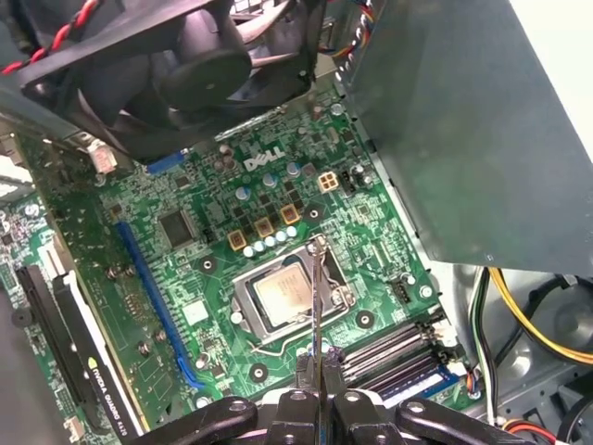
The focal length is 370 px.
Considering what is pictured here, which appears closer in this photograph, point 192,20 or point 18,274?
point 192,20

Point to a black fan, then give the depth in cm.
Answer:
[205,56], 12.5 cm

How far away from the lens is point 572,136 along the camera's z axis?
102 mm

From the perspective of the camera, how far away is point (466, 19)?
4.69 inches

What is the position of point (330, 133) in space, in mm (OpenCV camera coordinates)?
(23, -61, 239)

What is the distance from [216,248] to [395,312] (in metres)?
0.12

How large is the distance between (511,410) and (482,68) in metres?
0.23

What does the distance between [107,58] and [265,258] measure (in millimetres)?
151

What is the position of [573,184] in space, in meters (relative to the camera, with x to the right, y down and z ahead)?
(0.083, -0.013, 0.109)

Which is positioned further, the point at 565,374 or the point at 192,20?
the point at 565,374

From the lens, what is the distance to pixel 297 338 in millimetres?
230

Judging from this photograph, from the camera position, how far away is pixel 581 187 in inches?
4.18

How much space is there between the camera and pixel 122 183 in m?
0.23

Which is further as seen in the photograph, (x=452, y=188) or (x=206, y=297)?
(x=206, y=297)

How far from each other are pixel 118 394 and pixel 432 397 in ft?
0.61

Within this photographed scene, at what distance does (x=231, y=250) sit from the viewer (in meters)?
0.23

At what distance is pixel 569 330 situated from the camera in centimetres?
25.2

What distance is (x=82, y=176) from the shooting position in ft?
0.67

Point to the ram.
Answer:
[317, 297]
